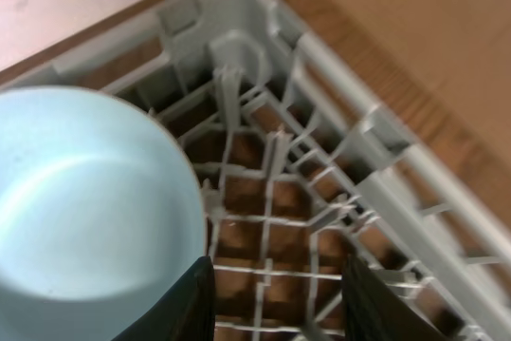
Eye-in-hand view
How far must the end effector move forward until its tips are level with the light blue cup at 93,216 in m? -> 0.068 m.
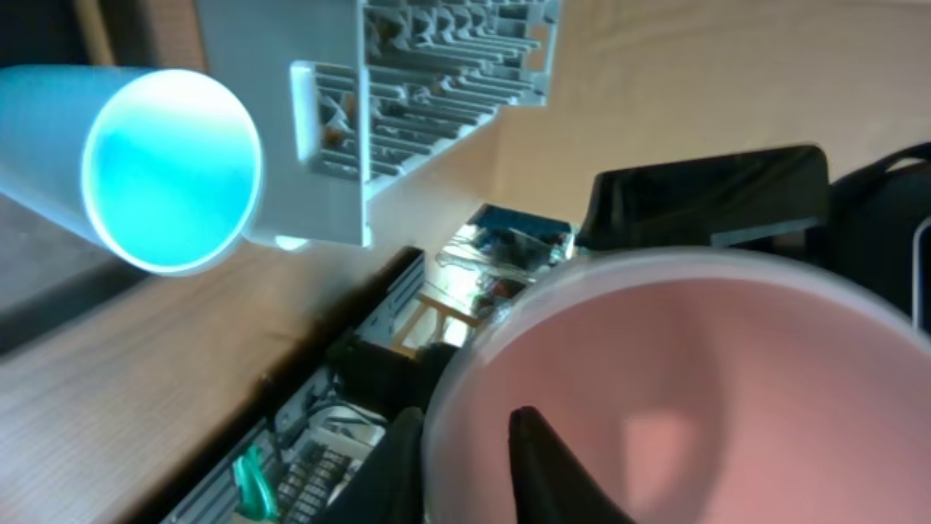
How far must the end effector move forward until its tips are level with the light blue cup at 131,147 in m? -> 0.147 m.
